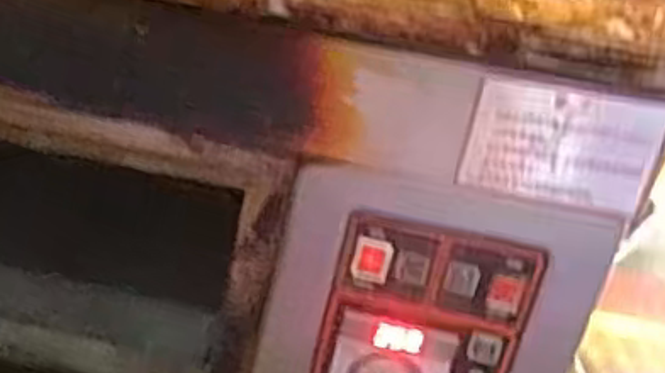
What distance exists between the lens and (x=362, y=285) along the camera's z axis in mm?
783

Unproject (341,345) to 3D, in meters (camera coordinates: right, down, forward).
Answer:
(0.006, 0.130, 0.804)

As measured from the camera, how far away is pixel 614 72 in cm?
63.6

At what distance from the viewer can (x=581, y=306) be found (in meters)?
0.781

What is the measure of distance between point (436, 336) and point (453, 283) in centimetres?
4.8

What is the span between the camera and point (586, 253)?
76.0 cm

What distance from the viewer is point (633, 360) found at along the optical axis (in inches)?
48.98

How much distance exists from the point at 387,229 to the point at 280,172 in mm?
106

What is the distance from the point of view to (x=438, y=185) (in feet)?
2.446

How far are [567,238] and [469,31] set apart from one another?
0.210m

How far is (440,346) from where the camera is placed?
31.31 inches

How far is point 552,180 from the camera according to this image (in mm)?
733

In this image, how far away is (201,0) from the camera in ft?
2.054

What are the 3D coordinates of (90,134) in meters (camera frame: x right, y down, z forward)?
(-0.198, -0.043, 0.776)

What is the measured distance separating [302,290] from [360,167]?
0.118 metres

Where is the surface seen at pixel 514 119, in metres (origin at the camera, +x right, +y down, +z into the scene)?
(0.124, -0.046, 0.717)

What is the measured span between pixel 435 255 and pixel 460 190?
0.058 meters
